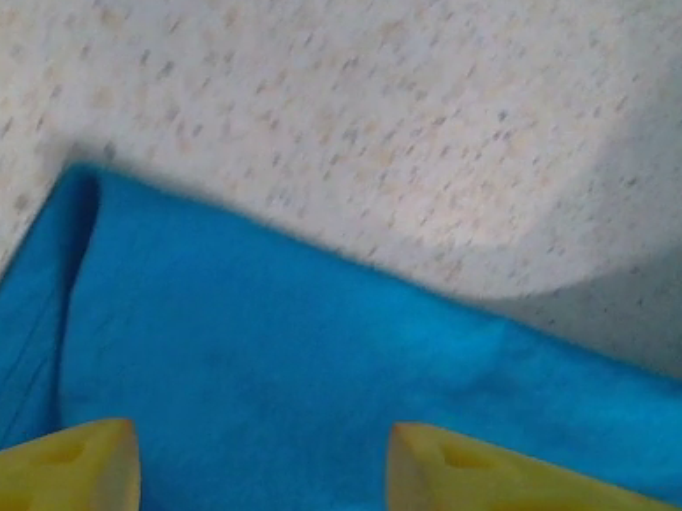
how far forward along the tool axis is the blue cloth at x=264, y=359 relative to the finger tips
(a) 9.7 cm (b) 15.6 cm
a
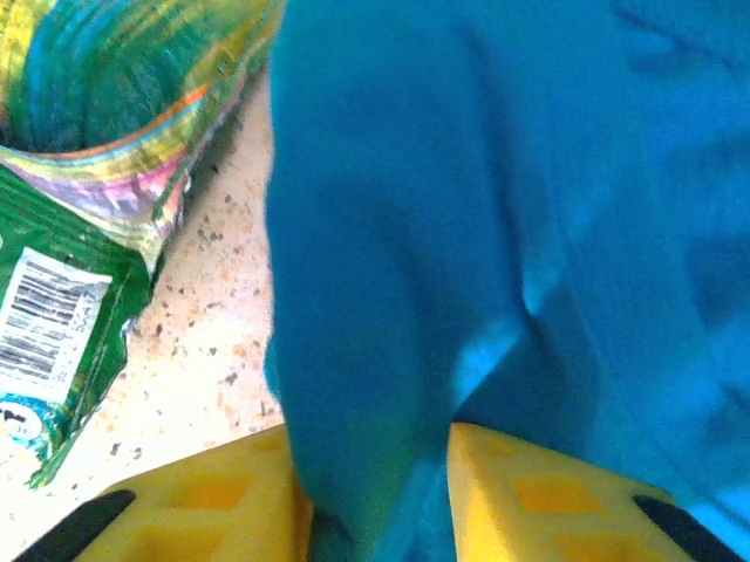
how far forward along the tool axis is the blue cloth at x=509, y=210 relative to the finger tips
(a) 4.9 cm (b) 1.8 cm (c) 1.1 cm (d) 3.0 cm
d
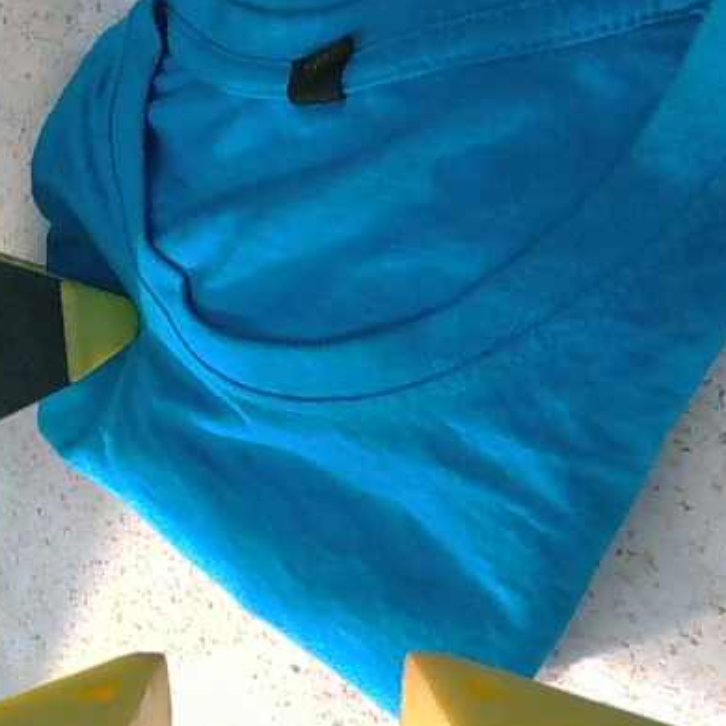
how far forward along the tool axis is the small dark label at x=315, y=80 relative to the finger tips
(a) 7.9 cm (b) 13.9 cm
b
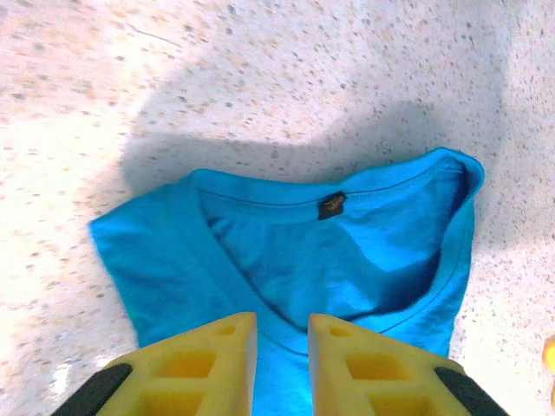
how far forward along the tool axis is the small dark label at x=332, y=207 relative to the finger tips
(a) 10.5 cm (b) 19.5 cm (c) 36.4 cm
a
